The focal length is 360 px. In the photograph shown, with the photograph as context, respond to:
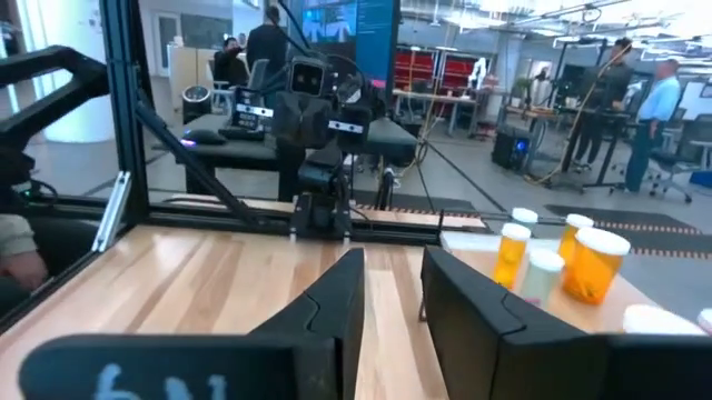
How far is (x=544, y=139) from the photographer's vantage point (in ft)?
14.78

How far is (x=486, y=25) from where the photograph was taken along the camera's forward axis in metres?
4.36

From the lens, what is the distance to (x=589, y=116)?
431.3cm

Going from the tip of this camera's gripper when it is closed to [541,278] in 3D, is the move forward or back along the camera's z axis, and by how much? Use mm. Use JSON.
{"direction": "forward", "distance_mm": 200}

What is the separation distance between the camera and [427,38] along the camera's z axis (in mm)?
4432

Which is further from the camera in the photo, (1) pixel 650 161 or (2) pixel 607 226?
(1) pixel 650 161

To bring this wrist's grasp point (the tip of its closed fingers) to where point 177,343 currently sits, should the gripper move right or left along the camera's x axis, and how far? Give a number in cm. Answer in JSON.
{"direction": "left", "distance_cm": 2.9}

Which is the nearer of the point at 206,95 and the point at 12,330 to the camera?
the point at 12,330

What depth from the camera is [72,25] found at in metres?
3.53

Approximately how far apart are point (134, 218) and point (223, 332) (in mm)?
379

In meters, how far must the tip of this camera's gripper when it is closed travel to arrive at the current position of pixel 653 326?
0.22

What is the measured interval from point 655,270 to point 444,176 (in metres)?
2.19

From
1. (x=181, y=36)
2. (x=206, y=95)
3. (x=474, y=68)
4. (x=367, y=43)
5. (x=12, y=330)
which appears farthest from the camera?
(x=474, y=68)

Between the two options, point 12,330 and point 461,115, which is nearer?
point 12,330

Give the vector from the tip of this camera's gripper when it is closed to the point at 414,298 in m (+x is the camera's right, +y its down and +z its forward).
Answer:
(0.076, 0.139, 0.481)

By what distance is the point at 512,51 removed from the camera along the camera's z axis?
442.0 cm

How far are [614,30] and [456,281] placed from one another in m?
5.47

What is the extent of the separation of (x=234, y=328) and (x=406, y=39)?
4594mm

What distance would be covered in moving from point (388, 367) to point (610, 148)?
4.95 m

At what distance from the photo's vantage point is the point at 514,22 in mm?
4343

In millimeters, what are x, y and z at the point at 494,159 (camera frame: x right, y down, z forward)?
(1804, -577, 4895)

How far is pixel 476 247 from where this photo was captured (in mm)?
451

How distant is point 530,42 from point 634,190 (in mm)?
2250

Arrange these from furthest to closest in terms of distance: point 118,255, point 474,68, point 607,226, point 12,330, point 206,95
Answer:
point 474,68
point 607,226
point 206,95
point 118,255
point 12,330

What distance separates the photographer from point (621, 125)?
424.9 cm

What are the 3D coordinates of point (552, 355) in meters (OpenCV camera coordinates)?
(0.024, 0.019, 0.045)

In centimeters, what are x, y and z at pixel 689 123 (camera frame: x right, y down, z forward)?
(376.3, -89.8, 411.0)
